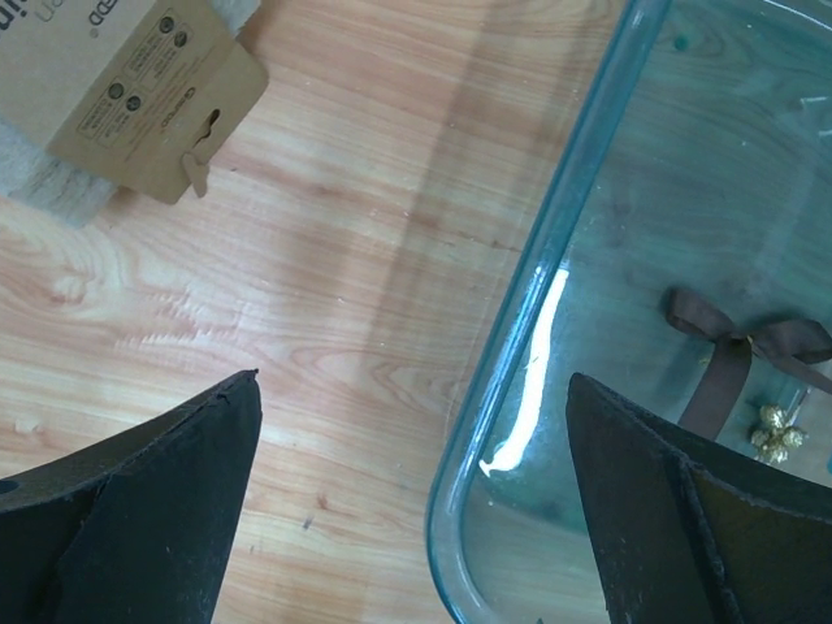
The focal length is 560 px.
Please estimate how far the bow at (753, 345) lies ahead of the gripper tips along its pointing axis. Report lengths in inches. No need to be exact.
Something like 4 inches.
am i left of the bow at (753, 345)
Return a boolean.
true
